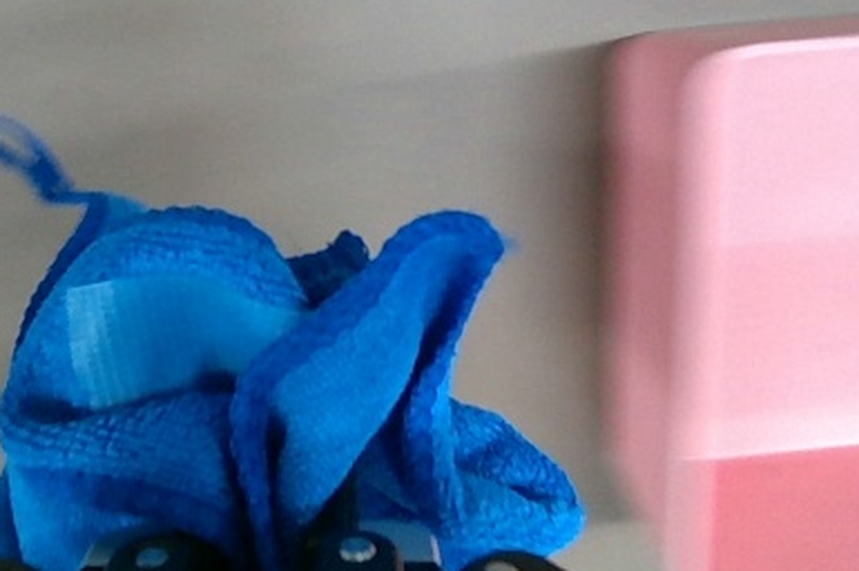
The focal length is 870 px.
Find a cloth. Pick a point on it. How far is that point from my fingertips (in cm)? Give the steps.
Where the fingertips would meet: at (274, 482), depth ≈ 16.4 cm
Cloth: at (204, 378), depth ≈ 15.1 cm
Ahead = object depth - fingertip depth = 15.1 - 16.4 = -1.3 cm
Right of the fingertips ≈ -1.1 cm
Down from the fingertips ≈ -2.3 cm
Distance = sqrt(ahead^2 + right^2 + down^2) = sqrt((-1.3)^2 + (-1.1)^2 + (-2.3)^2) = 2.9 cm
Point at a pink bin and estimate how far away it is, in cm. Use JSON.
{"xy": [824, 181], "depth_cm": 38.7}
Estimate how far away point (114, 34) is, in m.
0.355
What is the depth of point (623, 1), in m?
0.361
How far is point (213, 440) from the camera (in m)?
0.141
